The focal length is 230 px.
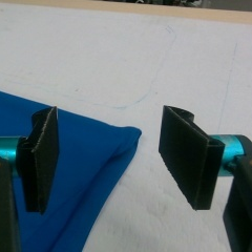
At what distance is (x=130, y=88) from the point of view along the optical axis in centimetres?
25.3

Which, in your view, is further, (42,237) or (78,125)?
(78,125)

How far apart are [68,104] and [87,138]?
0.062m

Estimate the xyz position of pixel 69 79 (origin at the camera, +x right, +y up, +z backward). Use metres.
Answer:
(-0.067, 0.056, -0.266)

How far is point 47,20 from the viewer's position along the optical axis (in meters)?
0.373

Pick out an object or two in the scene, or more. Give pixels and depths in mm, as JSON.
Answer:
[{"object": "white mat", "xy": [181, 58], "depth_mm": 286}]

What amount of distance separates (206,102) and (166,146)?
0.462 ft

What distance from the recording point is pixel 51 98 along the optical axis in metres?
0.246

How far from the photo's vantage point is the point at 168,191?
0.582 feet

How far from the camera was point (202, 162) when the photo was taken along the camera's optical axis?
0.278 ft

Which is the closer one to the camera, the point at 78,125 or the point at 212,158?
the point at 212,158

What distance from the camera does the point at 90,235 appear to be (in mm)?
156

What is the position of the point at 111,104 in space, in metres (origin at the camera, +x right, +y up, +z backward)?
(-0.015, 0.022, -0.238)

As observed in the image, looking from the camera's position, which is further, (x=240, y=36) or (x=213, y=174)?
(x=240, y=36)

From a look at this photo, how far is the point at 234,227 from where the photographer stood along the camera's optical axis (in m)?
0.080

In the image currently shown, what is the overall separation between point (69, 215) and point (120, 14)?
1.066 ft

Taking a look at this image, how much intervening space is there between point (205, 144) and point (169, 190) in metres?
0.104

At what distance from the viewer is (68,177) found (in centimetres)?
17.4
